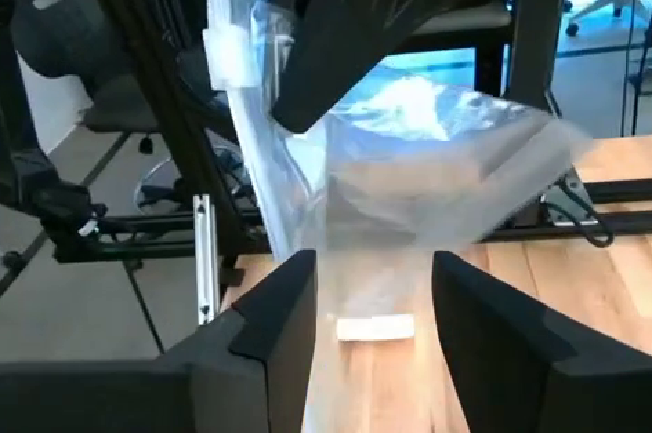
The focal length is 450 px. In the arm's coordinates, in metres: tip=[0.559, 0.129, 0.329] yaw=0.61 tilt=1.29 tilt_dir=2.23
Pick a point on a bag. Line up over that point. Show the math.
Bag: at (410, 177)
Spot straight below the gripper: below the image
Gap right in the image ~ 0.014 m
Gap up in the image ~ 0.048 m
Image right, in the arm's axes = (cos(yaw), sin(yaw)) = (cos(0.61), sin(0.61)) = (0.820, 0.573)
Image up, in the arm's axes = (-sin(yaw), cos(yaw)) = (-0.573, 0.820)
Move = gap right * image right + gap up * image up = 0.014 * (0.820, 0.573) + 0.048 * (-0.573, 0.820) = (-0.016, 0.047) m
Target = tip + move = (0.559, 0.129) + (-0.016, 0.047) = (0.543, 0.176) m
Length of the move = sqrt((-0.016)**2 + 0.047**2) = 0.050 m
Lined up to begin with (within 0.02 m)? 0.050 >= 0.02, so no
